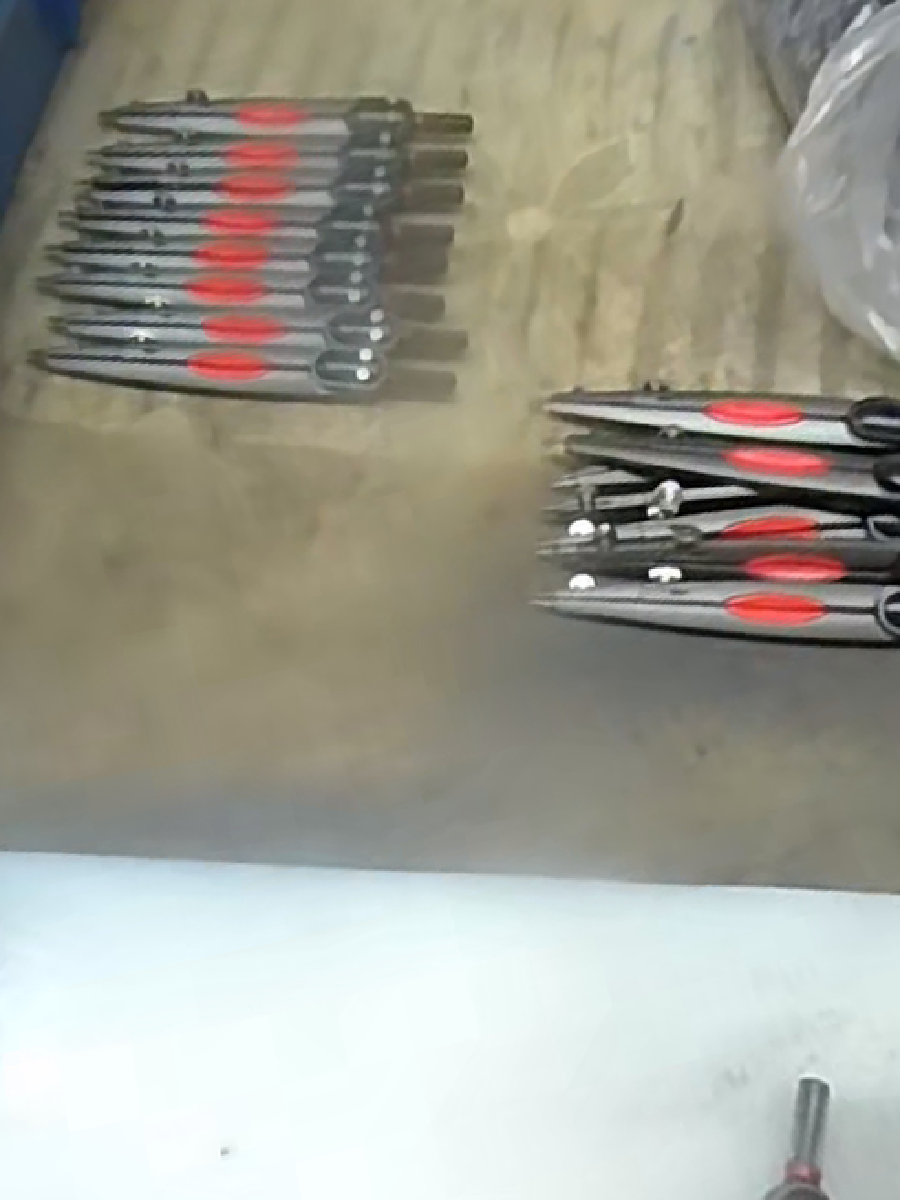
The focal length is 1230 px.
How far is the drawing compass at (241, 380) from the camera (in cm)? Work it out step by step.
Endpoints: (50, 374), (456, 380)
True size ≈ 12.5 cm
Apparent size = √((456 - 50)² + (380 - 374)²) = 406 px
Distance = focal length · true size / apparent size = 1230 · 12.5 / 406 = 37.9 cm
